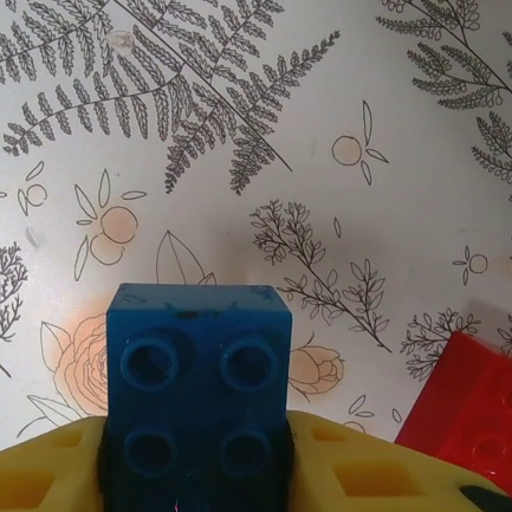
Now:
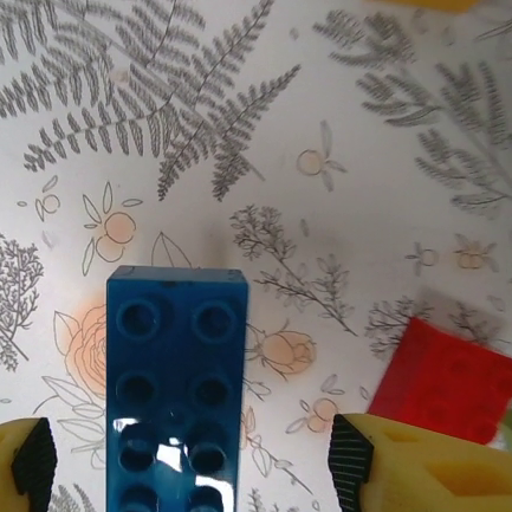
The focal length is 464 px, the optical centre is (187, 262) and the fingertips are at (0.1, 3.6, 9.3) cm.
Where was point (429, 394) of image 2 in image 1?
[480, 425]
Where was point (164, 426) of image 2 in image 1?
[186, 493]
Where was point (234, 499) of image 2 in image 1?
out of view
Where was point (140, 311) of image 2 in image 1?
[152, 352]
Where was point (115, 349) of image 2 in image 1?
[120, 400]
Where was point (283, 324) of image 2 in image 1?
[307, 338]
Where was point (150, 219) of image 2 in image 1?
[156, 215]
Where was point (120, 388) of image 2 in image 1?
[128, 448]
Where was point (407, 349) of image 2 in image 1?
[451, 369]
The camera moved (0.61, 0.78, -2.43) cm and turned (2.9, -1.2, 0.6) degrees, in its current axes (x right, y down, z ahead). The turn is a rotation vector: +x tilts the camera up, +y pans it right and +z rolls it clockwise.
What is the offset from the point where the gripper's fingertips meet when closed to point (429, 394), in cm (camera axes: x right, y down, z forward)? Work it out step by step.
Same point in image 1: (480, 425)
Lens distortion: small
Without the rotation = (480, 425) rotated by (-2.9, 1.2, -0.6) degrees = (502, 451)
Shift in x = 502 - 429 = 73 px
Pixels from centre = 502 - 187 = 315 px
Depth = (focal length * move right - pixels from centre * move ahead) / shift = (464 * 0.61 - 315 * (-2.43)) / 73 = (283.04 - (-765.45)) / 73 = 1048.49 / 73 = 14.4 cm
Right of the camera = (x - centre x) * depth / focal length = (429 - 187) * 14.4 / 464 = 7.5 cm
Down from the camera = (y - centre y) * depth / focal length = (394 - 262) * 14.4 / 464 = 4.1 cm
Offset = (right, down, depth) - fingertips = (7.5, 4.1, 14.4) - (0.1, 3.6, 9.3) = (7.4, 0.5, 5.1) cm
If I closed now, would that point be between the fingertips? no
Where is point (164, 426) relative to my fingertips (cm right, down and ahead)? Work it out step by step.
Same point in image 1: (186, 493)
Lens distortion: small
Without the rotation = (186, 493) rotated by (-2.9, 1.2, -0.6) degrees = (198, 523)
Shift in y = 523 - 426 = 97 px
Pixels from centre = 523 - 262 = 261 px
Depth = (focal length * move down - pixels from centre * move ahead) / shift = (464 * 0.78 - 261 * (-2.43)) / 97 = (361.92 - (-634.23)) / 97 = 996.15 / 97 = 10.3 cm
Right of the camera = (x - centre x) * depth / focal length = (164 - 187) * 10.3 / 464 = -0.5 cm
Down from the camera = (y - centre y) * depth / focal length = (426 - 262) * 10.3 / 464 = 3.6 cm
Offset = (right, down, depth) - fingertips = (-0.5, 3.6, 10.3) - (0.1, 3.6, 9.3) = (-0.6, 0.0, 1.0) cm
If I closed now, would that point be between the fingertips? maybe
